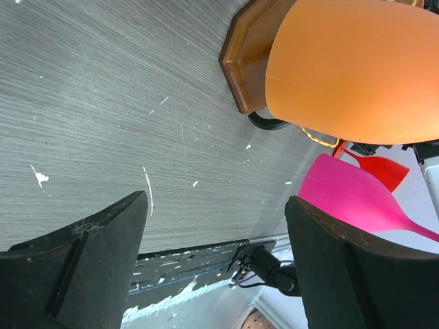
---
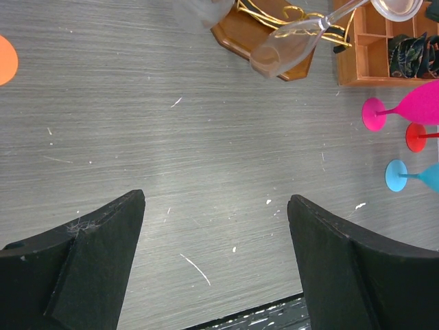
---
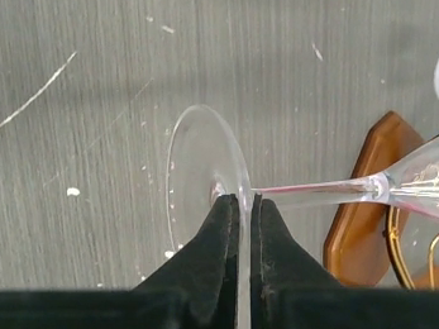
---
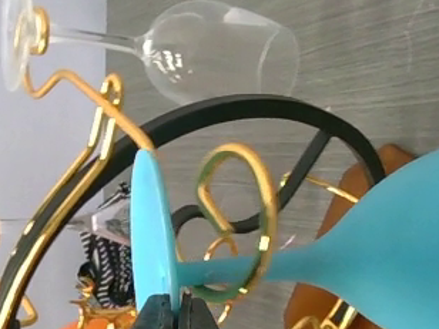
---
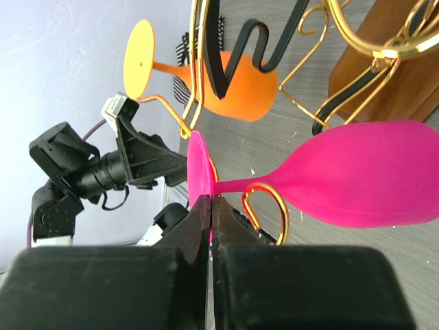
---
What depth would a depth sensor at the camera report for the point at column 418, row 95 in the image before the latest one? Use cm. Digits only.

41

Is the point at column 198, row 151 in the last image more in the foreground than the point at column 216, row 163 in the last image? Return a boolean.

True

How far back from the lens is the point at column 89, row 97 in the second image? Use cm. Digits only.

39

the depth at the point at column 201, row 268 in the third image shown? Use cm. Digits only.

9

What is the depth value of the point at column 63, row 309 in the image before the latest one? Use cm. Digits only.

89

